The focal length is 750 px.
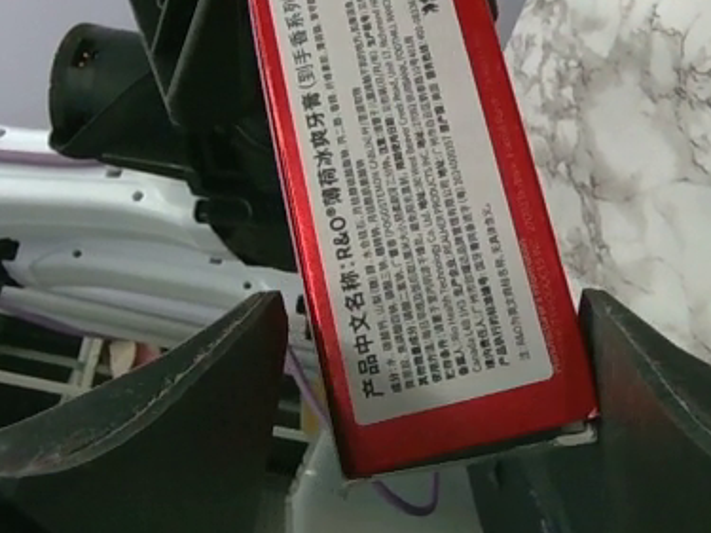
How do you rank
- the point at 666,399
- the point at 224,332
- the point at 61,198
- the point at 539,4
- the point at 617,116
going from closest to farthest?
the point at 666,399
the point at 224,332
the point at 61,198
the point at 617,116
the point at 539,4

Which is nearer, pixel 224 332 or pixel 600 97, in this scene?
pixel 224 332

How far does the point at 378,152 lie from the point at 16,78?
0.661 meters

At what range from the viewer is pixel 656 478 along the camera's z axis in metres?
0.084

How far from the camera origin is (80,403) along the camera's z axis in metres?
0.098

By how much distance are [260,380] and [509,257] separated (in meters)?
0.047

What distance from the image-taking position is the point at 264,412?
0.132 meters

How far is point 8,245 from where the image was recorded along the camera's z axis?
0.479m

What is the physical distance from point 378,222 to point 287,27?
0.139 ft

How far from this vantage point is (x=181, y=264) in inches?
19.55

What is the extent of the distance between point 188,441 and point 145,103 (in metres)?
0.242

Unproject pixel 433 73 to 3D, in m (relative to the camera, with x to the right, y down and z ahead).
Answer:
(0.014, -0.036, 0.134)

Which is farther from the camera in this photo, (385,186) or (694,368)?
(385,186)

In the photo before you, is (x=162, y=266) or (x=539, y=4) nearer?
(x=162, y=266)

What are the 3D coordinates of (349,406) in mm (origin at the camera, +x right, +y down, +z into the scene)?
(-1, 23, 129)

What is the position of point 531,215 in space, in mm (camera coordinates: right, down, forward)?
(31, -9, 127)

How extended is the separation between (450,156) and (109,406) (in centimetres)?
6.9

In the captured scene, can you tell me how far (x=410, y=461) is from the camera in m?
0.126

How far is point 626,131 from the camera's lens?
45.4 cm

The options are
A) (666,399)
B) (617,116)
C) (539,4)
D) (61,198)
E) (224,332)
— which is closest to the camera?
(666,399)

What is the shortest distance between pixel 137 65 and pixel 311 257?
211 mm

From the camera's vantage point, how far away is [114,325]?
21.39 inches

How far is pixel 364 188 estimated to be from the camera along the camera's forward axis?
134 mm
